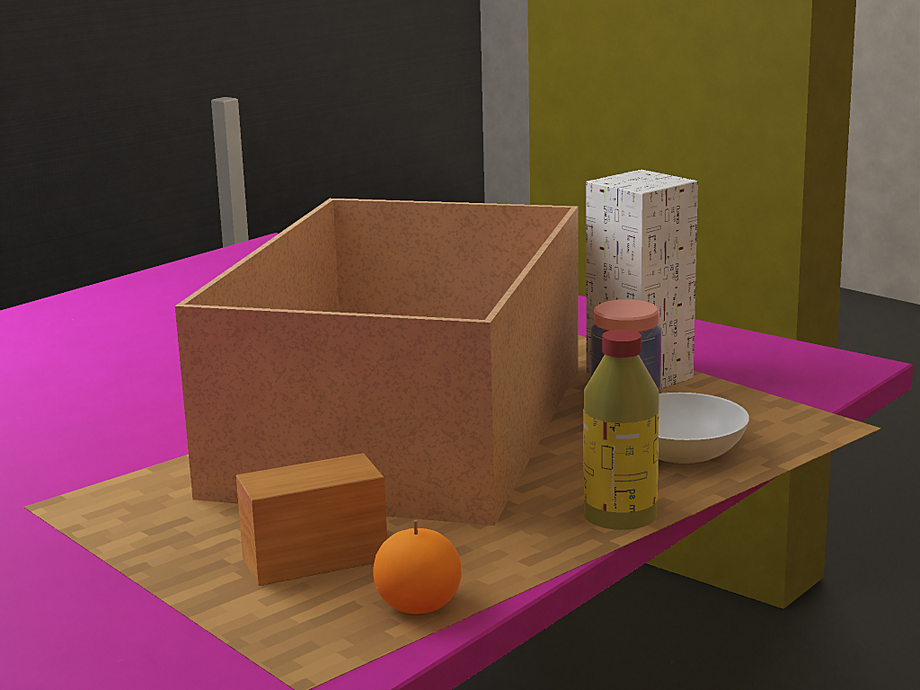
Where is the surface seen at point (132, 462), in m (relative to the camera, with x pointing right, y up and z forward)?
(-0.292, -0.105, 1.339)

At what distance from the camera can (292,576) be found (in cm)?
111.5

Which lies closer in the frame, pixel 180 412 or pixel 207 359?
pixel 207 359

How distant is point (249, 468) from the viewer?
48.57 inches

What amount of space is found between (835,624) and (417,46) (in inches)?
122.15

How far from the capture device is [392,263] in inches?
61.04

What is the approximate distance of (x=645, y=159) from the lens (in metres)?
2.61

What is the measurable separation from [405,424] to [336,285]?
0.41 meters

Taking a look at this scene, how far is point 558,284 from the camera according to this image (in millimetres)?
1407

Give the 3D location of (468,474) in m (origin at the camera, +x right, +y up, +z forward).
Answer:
(0.007, -0.103, 1.185)

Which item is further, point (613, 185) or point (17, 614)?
point (613, 185)

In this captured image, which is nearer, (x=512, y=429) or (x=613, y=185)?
(x=512, y=429)

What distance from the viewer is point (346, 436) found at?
120.2cm

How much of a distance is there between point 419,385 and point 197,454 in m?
0.21

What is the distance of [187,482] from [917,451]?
7.885 feet

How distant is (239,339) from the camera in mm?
1198

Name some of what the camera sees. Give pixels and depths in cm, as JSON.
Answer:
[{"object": "block", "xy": [311, 517], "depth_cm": 110.6}, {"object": "box", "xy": [645, 257], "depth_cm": 141.6}]

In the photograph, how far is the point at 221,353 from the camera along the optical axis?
1.21m
